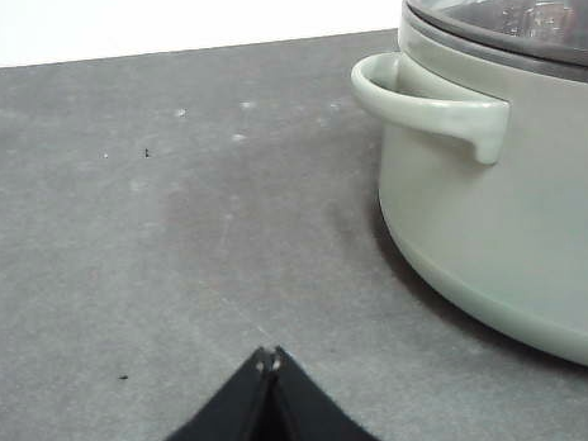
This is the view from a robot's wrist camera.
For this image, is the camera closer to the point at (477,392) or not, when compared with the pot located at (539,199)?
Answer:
No
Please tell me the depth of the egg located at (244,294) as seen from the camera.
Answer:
I don't see the egg anywhere in the frame.
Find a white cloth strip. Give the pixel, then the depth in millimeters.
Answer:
I can't find the white cloth strip in this picture.
